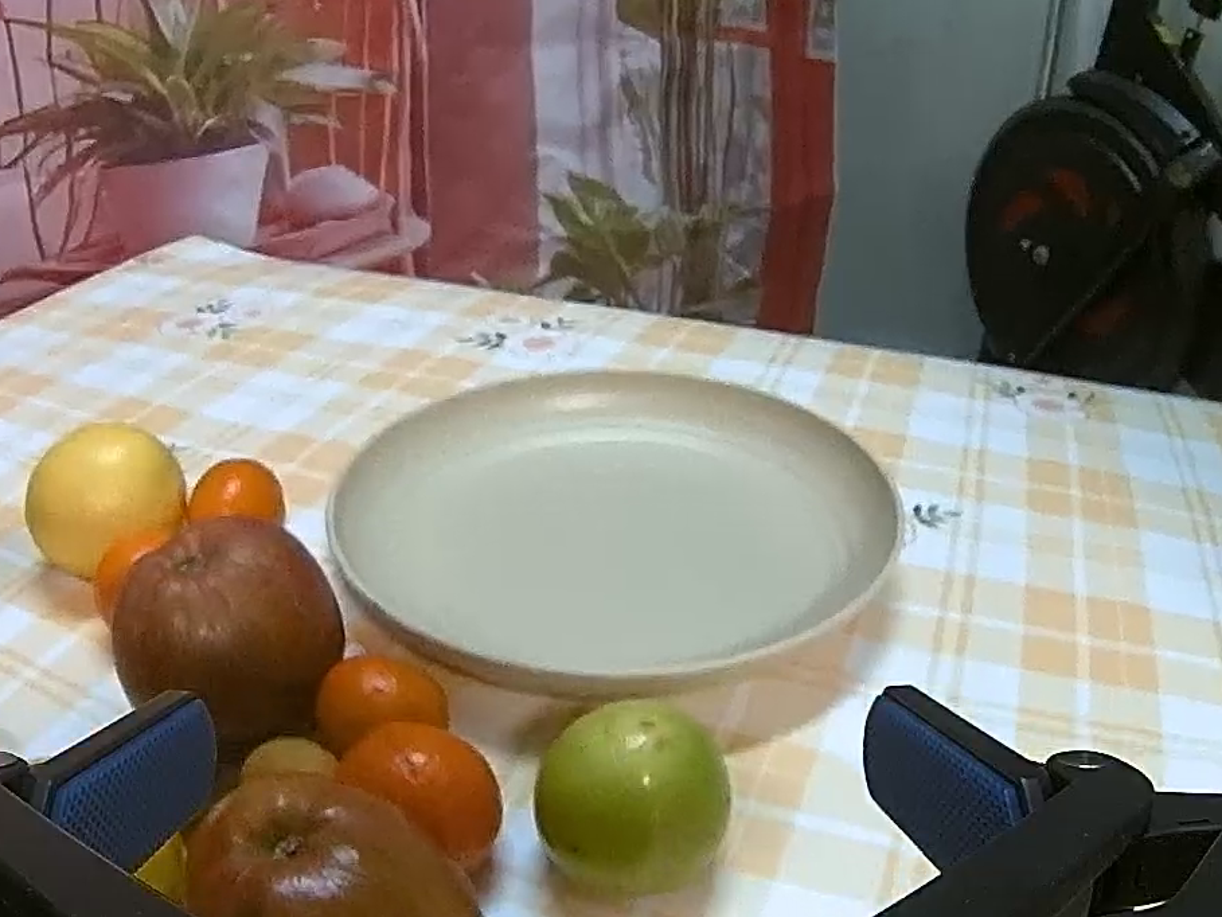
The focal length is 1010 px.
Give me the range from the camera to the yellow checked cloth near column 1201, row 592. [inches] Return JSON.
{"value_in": 12.4}
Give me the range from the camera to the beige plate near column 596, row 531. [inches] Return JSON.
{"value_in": 14.3}
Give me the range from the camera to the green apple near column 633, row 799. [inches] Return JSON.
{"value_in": 8.2}
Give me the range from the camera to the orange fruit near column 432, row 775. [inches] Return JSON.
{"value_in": 8.8}
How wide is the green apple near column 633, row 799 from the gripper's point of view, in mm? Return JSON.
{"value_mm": 45}
